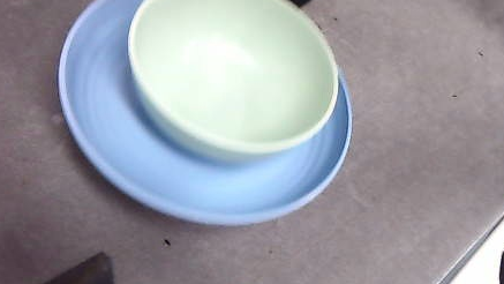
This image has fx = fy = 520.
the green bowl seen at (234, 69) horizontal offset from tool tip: 0.060 m left
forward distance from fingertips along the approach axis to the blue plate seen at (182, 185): 0.228 m
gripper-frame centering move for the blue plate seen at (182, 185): 0.089 m left; 0.088 m down
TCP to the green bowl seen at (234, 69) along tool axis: 0.307 m
